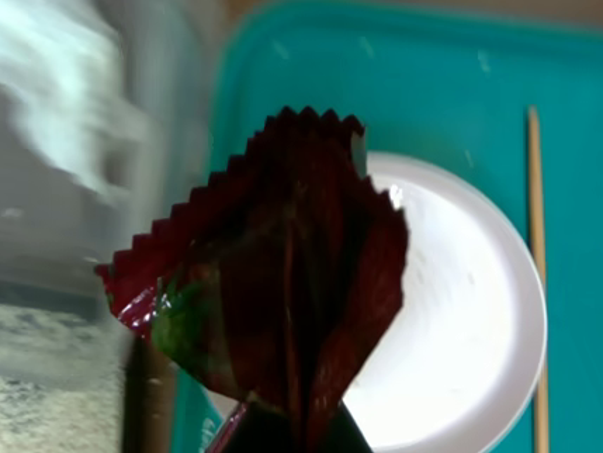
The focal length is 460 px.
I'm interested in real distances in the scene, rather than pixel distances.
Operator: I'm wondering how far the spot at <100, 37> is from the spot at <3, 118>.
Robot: 99 mm
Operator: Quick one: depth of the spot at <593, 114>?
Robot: 231 mm
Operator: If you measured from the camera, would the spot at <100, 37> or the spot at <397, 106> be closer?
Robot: The spot at <100, 37>
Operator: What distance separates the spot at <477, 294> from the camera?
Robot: 248 mm
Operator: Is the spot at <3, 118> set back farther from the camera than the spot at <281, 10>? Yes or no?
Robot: Yes
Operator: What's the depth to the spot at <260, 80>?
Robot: 243 mm
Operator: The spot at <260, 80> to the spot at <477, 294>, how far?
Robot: 164 mm
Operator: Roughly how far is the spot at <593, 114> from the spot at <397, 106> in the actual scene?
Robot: 100 mm
